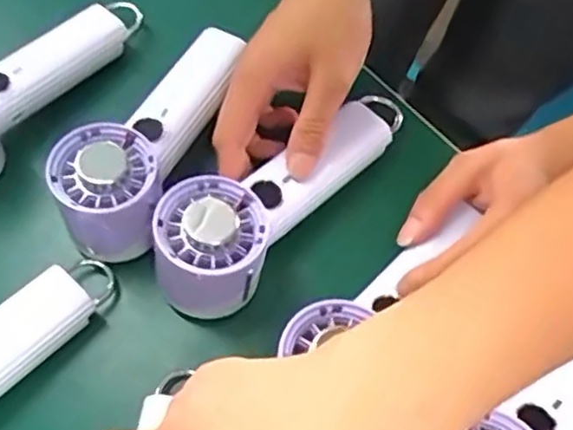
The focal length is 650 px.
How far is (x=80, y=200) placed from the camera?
1.223 ft

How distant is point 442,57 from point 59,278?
66.0 cm

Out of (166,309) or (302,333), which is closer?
(302,333)

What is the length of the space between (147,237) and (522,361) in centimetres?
24.6

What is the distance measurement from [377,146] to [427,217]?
0.07 m

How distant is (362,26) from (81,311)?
236 millimetres

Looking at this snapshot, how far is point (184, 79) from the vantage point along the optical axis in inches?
17.28

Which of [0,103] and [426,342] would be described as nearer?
[426,342]

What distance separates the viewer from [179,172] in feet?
1.42

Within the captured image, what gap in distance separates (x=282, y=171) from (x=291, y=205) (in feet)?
0.07

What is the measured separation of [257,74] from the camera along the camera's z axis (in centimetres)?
39.7

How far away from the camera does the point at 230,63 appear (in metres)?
0.44

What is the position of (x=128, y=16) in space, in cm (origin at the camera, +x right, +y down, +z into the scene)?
(-11.7, -14.7, 48.4)

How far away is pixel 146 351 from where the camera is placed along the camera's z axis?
418 mm

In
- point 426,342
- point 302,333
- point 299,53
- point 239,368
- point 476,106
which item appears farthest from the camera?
point 476,106

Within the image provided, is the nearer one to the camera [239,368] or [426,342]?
[426,342]

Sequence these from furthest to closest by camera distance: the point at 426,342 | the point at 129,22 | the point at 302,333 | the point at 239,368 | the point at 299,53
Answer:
1. the point at 129,22
2. the point at 299,53
3. the point at 302,333
4. the point at 239,368
5. the point at 426,342

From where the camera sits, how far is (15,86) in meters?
0.43

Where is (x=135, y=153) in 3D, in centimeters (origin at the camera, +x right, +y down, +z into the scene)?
(-9.2, -3.7, 39.2)

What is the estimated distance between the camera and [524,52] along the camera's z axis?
2.481 feet

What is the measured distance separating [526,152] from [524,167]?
0.01 m

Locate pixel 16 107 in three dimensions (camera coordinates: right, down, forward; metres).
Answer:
(-0.179, -0.071, 0.427)

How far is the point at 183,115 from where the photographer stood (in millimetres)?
424
